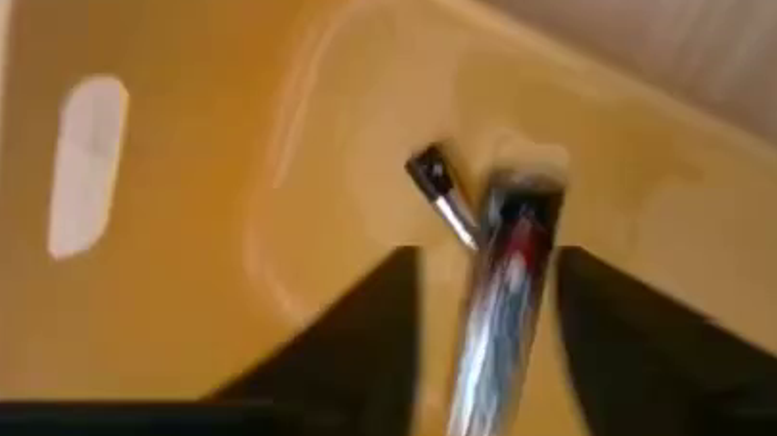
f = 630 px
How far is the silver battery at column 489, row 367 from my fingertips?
about 1.7 centimetres

